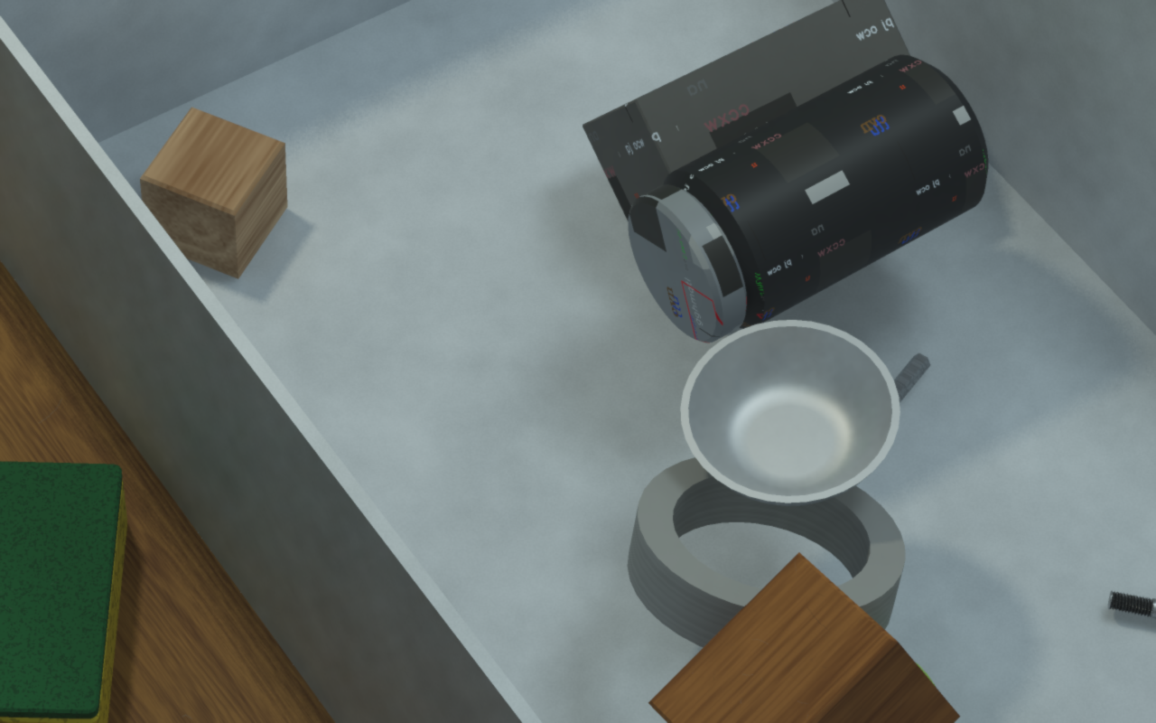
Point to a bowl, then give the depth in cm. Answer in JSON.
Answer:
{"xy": [790, 412], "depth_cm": 126.4}

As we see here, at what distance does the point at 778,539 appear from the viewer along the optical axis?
1312 mm

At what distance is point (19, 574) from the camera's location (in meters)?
1.243

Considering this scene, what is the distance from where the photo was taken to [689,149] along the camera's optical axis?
4.380 ft

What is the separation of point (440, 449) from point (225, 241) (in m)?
0.130

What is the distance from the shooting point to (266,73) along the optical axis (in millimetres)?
1451

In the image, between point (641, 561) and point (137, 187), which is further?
point (137, 187)

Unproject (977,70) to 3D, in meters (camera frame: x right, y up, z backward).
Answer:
(0.175, 0.127, -1.413)

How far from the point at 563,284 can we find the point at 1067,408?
0.722 feet

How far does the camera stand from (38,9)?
133.8 centimetres

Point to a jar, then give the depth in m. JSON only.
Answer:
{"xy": [809, 198], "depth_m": 1.274}

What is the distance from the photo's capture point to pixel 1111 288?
1398 mm

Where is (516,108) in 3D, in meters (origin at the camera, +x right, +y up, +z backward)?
(-0.028, 0.113, -1.445)

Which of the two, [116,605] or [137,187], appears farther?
[137,187]

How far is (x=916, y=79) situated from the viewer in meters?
1.305

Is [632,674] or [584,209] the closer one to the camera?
[632,674]

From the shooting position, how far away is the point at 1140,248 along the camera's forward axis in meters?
1.365

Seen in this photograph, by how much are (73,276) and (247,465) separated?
14.1 centimetres

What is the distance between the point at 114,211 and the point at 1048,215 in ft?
1.424
